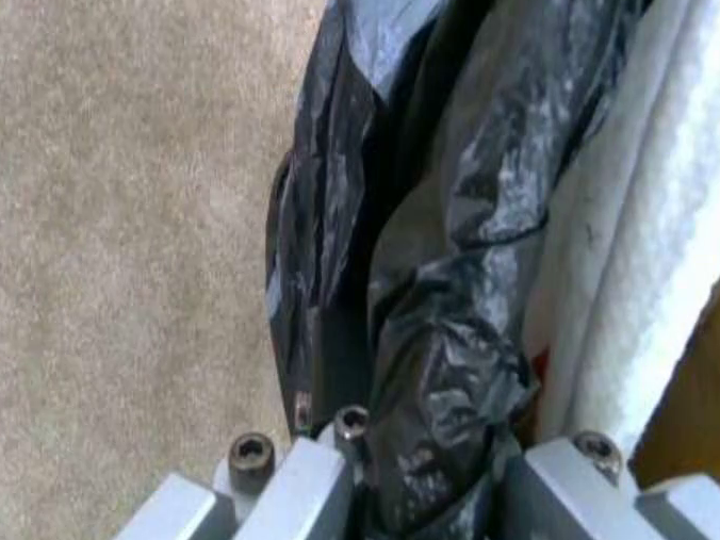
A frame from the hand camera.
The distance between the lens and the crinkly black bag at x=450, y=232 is 0.078 m.
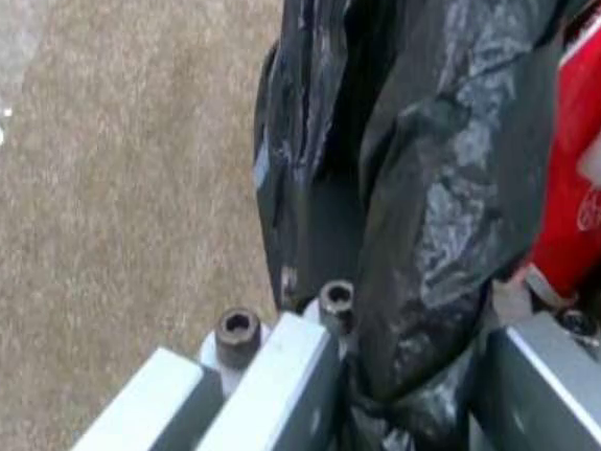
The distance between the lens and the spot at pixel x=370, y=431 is 0.086 m.
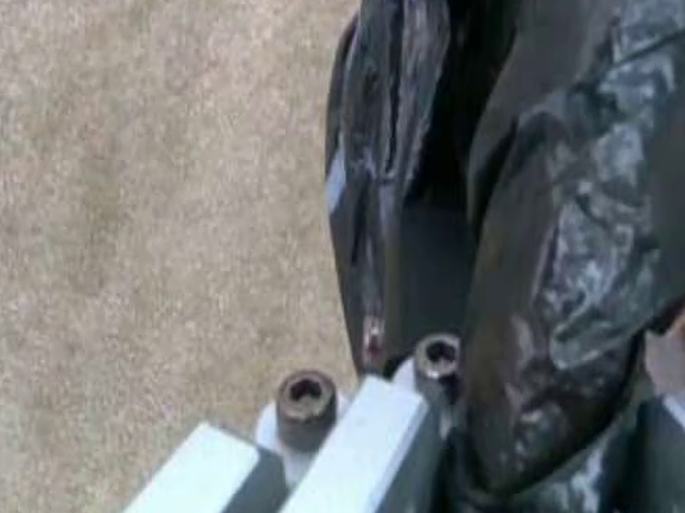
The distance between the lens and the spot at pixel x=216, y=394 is 0.382 m.
